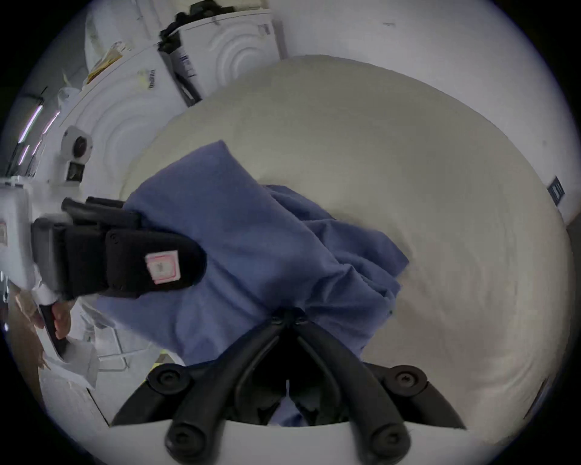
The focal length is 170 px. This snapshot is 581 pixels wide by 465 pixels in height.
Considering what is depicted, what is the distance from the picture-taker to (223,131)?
274mm

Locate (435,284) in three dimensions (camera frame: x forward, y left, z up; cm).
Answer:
(12.6, -14.3, -5.1)

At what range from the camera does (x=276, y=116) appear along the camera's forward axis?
266 mm

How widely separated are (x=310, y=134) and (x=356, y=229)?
0.578ft

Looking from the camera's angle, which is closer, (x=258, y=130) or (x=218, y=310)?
(x=218, y=310)

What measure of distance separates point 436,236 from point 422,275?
0.050 m

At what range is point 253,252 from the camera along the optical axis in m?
0.097

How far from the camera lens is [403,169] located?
0.182 metres

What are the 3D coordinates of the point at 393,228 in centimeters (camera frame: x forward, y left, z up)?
(15.5, -10.5, 0.5)

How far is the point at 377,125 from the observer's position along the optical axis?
0.225 metres

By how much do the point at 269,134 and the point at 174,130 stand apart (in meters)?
0.327

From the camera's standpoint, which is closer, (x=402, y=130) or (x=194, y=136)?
(x=402, y=130)

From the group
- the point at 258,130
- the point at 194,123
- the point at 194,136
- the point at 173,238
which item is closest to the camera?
the point at 173,238

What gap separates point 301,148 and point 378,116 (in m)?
0.172

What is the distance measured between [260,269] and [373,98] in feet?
1.369

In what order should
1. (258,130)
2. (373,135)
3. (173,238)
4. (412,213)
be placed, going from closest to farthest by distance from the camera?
(173,238)
(412,213)
(373,135)
(258,130)

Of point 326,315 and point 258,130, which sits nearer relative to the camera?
point 326,315

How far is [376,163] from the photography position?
190 millimetres

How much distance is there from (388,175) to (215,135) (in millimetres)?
299

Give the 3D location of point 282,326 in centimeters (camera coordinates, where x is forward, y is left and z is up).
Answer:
(8.0, 0.4, -4.8)

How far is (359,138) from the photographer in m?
0.213

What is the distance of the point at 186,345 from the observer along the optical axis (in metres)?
0.093

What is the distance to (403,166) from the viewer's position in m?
0.183
